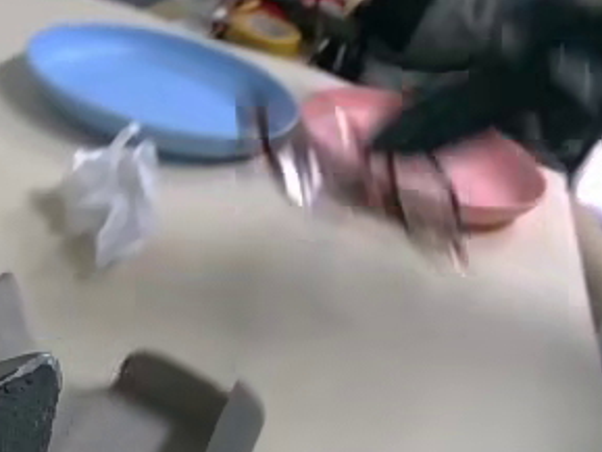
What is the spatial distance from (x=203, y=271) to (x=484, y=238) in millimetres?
226

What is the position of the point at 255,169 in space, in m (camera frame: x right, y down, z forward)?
(-0.031, -0.036, 0.546)

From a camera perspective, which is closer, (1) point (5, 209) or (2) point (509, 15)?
(2) point (509, 15)

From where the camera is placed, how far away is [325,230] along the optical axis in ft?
1.63

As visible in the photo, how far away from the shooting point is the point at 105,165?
0.42 metres

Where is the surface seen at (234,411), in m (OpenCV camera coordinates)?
(-0.023, 0.063, 0.274)

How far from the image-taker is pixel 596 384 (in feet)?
1.42

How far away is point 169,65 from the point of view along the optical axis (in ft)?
2.16

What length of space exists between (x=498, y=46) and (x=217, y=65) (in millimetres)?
357

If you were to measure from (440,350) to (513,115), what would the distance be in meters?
0.14

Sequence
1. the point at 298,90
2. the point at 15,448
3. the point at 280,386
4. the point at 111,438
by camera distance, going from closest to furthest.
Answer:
the point at 15,448 → the point at 111,438 → the point at 280,386 → the point at 298,90

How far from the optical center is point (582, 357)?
0.46 m

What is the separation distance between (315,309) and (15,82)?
278 millimetres

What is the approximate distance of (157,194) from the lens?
0.47 m

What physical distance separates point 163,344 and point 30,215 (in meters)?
0.12

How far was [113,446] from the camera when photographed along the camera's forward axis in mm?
289

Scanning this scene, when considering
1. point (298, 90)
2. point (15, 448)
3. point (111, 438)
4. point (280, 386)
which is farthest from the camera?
point (298, 90)

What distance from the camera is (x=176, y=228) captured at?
17.62 inches

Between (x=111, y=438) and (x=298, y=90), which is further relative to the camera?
(x=298, y=90)

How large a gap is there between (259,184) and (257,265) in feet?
0.33

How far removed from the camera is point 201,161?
1.745ft

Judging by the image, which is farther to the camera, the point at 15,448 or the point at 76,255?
the point at 76,255

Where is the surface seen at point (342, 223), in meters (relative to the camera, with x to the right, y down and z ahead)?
(0.025, 0.000, 0.512)
